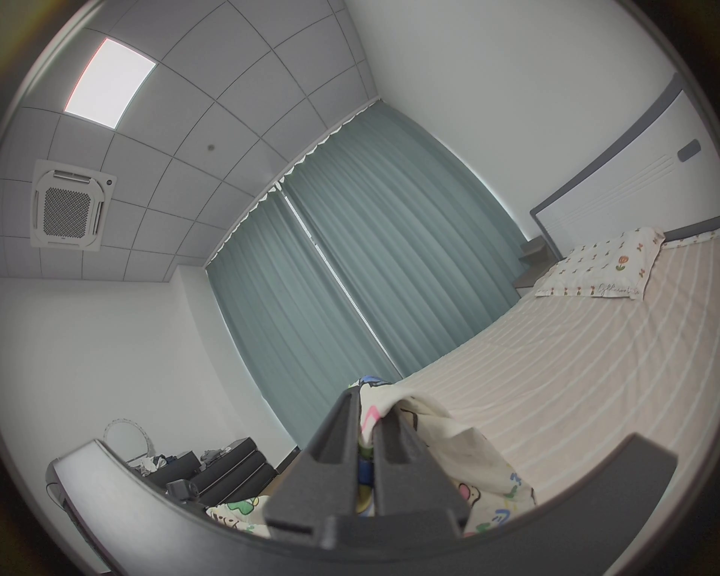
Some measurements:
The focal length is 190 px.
whether pixel x=375, y=115 is farther from the viewer than pixel x=533, y=329
(Y/N) Answer: Y
Estimate depth: pixel x=521, y=395. Answer: approximately 0.47 m
Find the distance between pixel x=185, y=306 and the camera. Answer: approximately 1.96 m
how far is it pixel x=375, y=115 to pixel x=495, y=230 Answer: approximately 1.80 m
